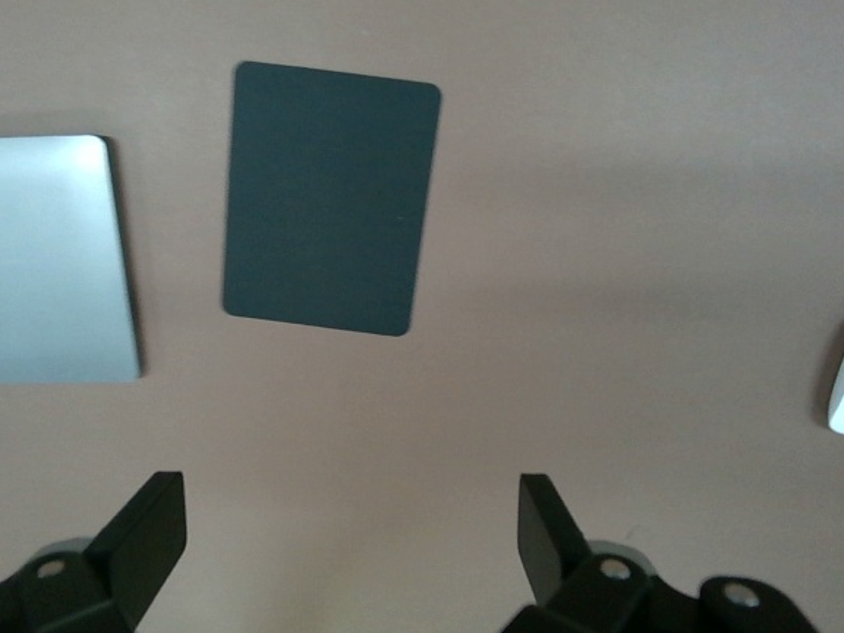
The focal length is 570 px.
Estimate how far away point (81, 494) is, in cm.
54.5
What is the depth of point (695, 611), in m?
0.099
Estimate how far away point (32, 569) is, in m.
0.102
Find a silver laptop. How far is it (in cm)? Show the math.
Position in the image: (19, 264)
Edge pixels: (23, 138), (26, 381)
Size in the image = sqrt((26 - 23)**2 + (381 - 138)**2) = 243 px
Physical size ~ 21.4 cm
Depth = focal length * physical size / size in the image = 570 * 21.4 / 243 = 50.2 cm
